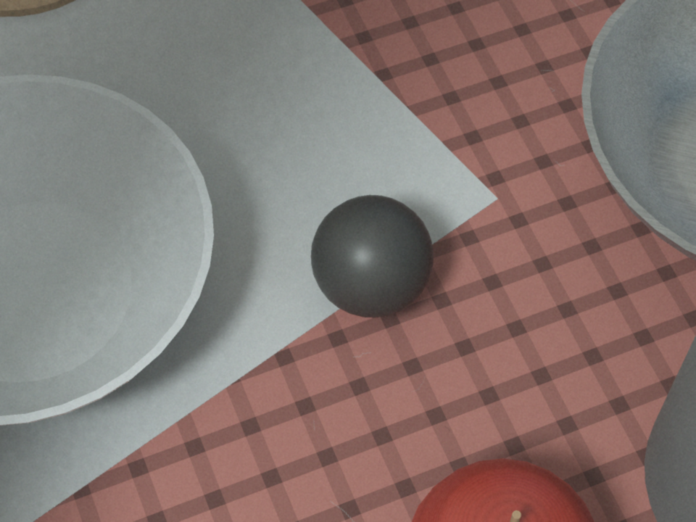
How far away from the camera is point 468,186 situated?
551 millimetres

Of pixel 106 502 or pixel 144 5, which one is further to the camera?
pixel 144 5

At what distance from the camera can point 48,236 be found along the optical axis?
534 millimetres

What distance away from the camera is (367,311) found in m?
0.501

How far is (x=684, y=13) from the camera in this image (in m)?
0.559

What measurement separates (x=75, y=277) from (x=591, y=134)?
0.624 feet

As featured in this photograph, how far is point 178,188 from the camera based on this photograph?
1.687ft

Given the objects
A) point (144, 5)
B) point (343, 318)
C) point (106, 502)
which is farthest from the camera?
point (144, 5)

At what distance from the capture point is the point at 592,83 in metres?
0.526

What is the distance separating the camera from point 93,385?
48.7cm

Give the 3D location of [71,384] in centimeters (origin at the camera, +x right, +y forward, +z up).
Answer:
(-9.4, 49.7, -4.2)

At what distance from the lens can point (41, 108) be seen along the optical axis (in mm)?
530

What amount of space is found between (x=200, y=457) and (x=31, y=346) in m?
0.072

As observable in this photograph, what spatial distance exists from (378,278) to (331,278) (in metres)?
0.017

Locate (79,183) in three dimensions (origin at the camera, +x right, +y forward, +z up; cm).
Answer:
(-9.9, 53.8, 2.9)

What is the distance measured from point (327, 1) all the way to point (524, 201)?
0.397ft

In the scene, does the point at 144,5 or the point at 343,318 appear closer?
the point at 343,318

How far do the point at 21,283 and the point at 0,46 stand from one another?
0.112m

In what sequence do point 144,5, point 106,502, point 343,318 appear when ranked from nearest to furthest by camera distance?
point 106,502 → point 343,318 → point 144,5

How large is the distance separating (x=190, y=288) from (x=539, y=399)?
0.415ft

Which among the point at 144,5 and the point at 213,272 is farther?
the point at 144,5

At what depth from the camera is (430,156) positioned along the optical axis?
0.558 metres

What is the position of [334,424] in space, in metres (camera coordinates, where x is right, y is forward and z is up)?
(-0.005, 0.503, -0.056)
